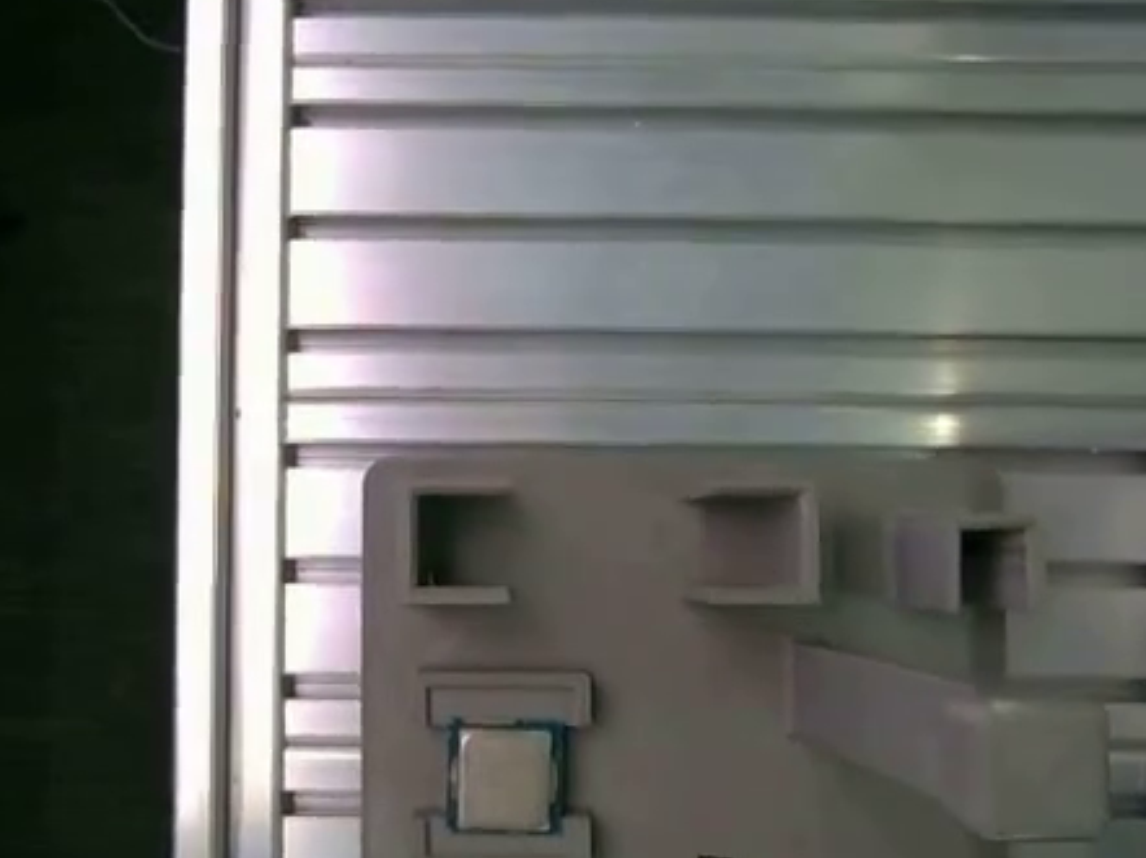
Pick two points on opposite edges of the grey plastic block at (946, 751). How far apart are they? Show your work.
Physical span ≈ 2.7 cm
Endpoints: (936, 801), (961, 682)
Span in the image = √((961 - 936)² + (801 - 682)²) = 122 px
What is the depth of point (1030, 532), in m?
0.310
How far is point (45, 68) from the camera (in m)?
1.234
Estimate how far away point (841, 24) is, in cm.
36.1
